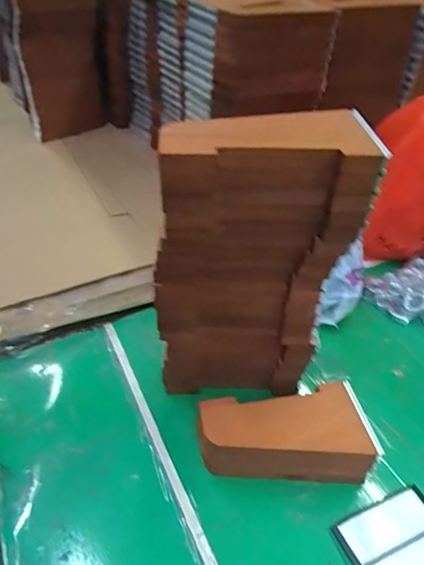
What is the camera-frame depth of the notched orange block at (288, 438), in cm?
42.4
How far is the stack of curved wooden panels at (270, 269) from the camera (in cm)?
39.8
